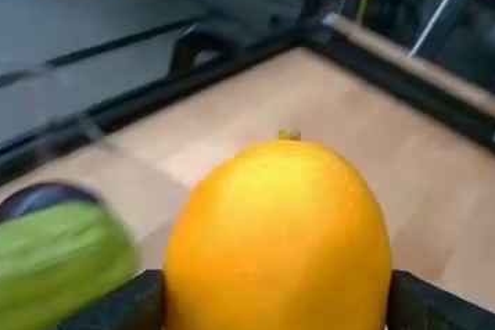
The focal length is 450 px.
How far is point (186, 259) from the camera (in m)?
0.096
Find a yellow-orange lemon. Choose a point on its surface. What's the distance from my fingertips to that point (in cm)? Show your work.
Where the fingertips would meet: at (280, 291), depth ≈ 11.0 cm
Yellow-orange lemon: at (279, 265), depth ≈ 8.6 cm
Forward = object depth - fingertip depth = 8.6 - 11.0 = -2.4 cm
Right of the fingertips ≈ -0.2 cm
Down from the fingertips ≈ -0.9 cm
Distance = √(forward² + right² + down²) = √((-2.4)² + (-0.2)² + (-0.9)²) = 2.6 cm
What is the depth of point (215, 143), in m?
0.413
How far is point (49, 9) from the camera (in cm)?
242.5
